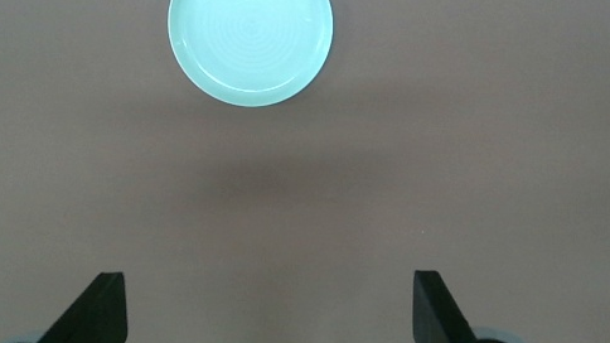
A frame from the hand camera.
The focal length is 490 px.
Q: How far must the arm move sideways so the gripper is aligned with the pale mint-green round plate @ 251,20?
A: Left by 4.8 centimetres.
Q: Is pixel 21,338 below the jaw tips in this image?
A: Yes.
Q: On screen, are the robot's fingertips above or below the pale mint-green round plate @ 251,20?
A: Below.
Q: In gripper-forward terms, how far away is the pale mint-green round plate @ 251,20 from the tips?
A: ~41.1 centimetres.
